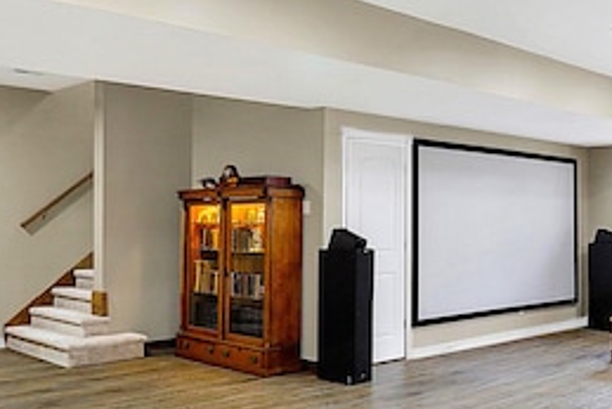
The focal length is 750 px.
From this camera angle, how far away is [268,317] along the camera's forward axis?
6.68 metres

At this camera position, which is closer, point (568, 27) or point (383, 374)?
point (568, 27)

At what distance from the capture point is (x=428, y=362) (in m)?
7.06

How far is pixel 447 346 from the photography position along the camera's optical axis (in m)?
7.61

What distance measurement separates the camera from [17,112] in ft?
27.1

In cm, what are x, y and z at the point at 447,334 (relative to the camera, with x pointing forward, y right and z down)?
(765, 149, 135)

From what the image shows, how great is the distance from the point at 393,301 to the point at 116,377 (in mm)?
2563

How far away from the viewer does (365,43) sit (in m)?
4.61

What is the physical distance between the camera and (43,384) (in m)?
6.37

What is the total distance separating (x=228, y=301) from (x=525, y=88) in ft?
11.0

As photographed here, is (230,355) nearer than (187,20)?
No

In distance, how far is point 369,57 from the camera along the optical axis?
463 centimetres

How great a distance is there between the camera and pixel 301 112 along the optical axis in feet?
22.3

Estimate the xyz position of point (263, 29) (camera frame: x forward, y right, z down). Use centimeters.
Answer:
(416, -22, -95)

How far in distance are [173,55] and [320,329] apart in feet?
9.71

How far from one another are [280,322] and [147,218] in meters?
2.05

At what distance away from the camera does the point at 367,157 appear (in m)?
6.97

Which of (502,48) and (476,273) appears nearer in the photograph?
(502,48)

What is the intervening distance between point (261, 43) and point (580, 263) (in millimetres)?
6648

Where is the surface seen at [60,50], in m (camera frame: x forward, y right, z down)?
(4.34, -1.34, -0.85)

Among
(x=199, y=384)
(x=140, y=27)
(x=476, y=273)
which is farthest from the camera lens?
(x=476, y=273)

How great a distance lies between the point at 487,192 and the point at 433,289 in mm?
1347

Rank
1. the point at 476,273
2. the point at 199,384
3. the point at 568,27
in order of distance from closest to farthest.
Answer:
1. the point at 568,27
2. the point at 199,384
3. the point at 476,273
